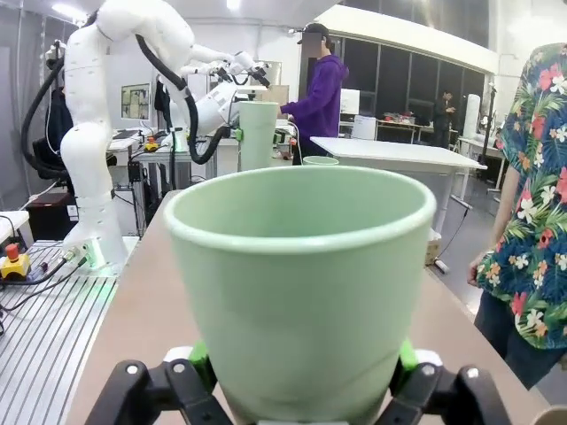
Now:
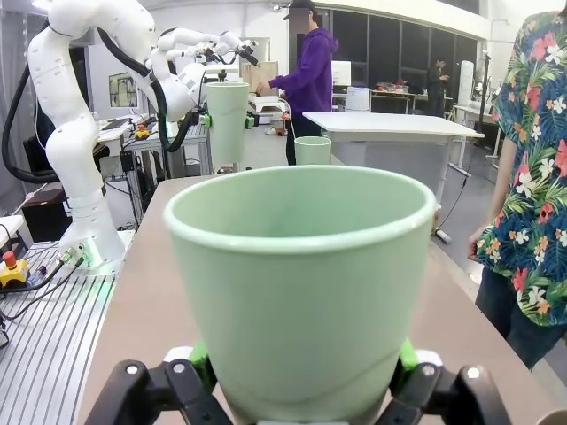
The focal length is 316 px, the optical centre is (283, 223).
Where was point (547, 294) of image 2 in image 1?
[545, 316]
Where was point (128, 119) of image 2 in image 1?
[138, 131]
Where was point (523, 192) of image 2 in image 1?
[524, 218]
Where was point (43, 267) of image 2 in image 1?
[45, 264]
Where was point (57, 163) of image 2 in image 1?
[71, 160]
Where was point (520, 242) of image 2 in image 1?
[520, 266]
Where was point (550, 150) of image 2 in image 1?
[552, 177]
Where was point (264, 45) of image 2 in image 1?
[276, 69]
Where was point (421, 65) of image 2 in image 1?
[428, 96]
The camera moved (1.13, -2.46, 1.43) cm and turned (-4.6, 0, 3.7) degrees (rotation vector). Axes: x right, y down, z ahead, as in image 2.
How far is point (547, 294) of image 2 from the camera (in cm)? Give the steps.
Same point in image 1: (545, 316)
Lens distortion: too large to triangulate
Depth by eye ≈ 44.2 cm
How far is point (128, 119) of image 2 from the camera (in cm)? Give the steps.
Same point in image 1: (138, 131)
Lens distortion: too large to triangulate
Depth by eye ≈ 264.1 cm
